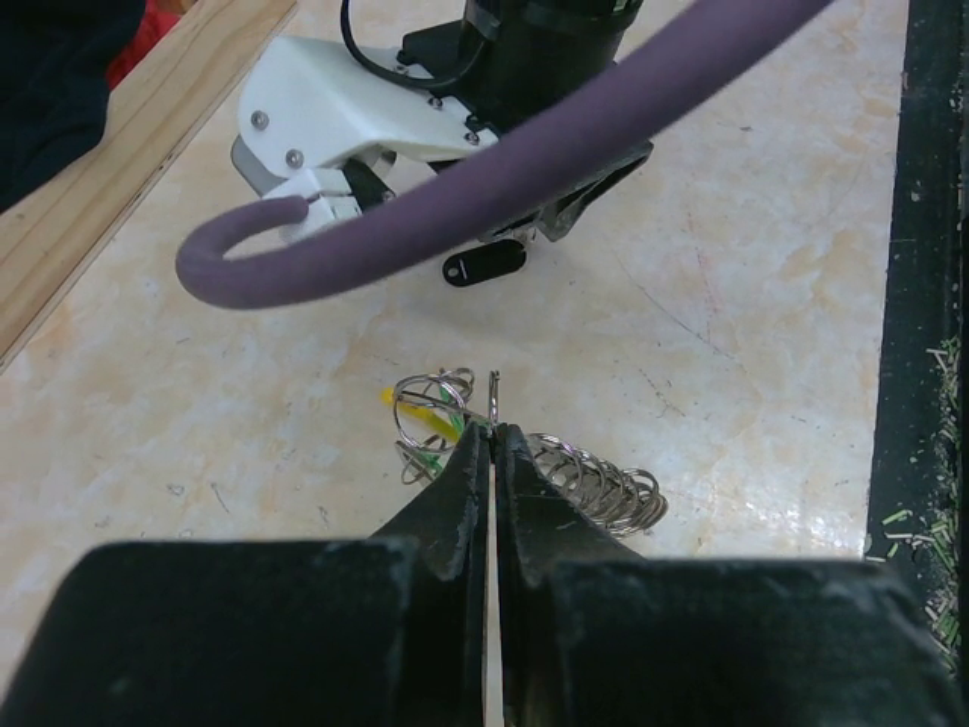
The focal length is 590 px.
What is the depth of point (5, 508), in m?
0.30
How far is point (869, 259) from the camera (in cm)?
31.0
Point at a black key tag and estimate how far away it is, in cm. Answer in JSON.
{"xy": [500, 258], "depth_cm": 33.5}
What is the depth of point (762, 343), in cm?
29.5
